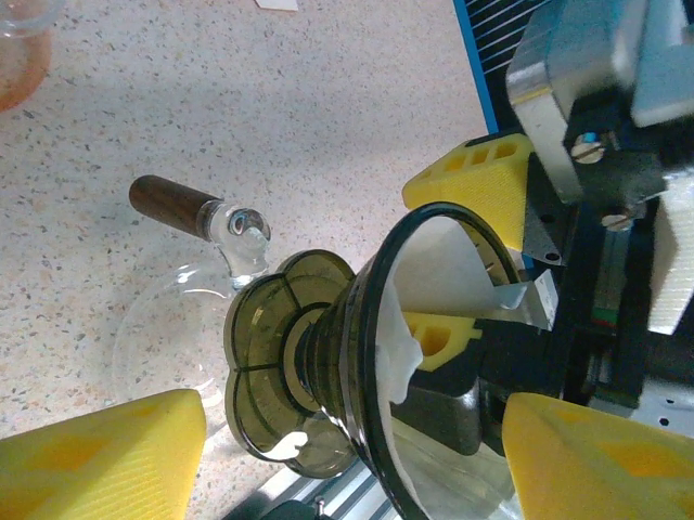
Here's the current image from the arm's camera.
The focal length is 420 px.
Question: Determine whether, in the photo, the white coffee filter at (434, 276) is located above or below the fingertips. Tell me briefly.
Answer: The white coffee filter at (434, 276) appears above the fingertips in the photo.

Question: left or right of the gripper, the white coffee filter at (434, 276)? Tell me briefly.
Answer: right

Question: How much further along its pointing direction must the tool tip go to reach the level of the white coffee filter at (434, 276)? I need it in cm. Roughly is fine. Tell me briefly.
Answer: 6 cm.

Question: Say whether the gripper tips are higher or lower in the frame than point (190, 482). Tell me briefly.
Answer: In the frame, the gripper tips appear higher than point (190, 482).

